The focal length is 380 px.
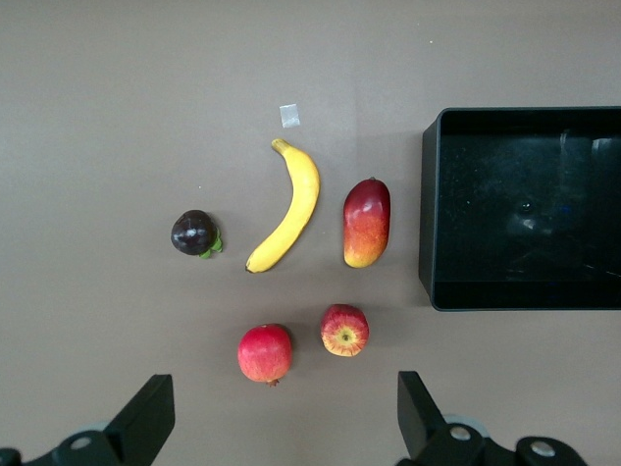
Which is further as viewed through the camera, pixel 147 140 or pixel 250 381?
pixel 250 381

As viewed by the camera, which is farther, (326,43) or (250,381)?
(250,381)

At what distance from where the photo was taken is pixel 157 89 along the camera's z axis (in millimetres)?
529

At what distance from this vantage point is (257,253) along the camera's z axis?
526 millimetres

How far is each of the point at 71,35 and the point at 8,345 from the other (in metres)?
0.473

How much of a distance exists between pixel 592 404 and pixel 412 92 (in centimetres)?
54.7

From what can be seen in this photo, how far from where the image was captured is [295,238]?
1.716 feet

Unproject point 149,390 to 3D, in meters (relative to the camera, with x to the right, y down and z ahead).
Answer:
(-0.057, 0.056, 0.132)

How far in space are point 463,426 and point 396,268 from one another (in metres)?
0.457

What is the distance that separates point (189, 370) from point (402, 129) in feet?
1.578

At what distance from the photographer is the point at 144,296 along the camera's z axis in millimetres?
571

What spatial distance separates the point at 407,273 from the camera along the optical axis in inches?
21.98

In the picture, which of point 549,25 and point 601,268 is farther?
point 601,268

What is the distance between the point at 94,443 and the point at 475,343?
1.873 feet

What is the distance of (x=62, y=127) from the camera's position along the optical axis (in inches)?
21.24

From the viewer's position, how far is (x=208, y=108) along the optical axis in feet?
1.744

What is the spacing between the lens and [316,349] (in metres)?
0.576

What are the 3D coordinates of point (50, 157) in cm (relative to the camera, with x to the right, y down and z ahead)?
(-37.5, -10.9, 54.6)

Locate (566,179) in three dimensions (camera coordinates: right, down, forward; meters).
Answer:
(0.362, -0.076, 0.533)

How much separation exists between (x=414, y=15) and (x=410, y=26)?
1.6 centimetres

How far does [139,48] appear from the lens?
523mm
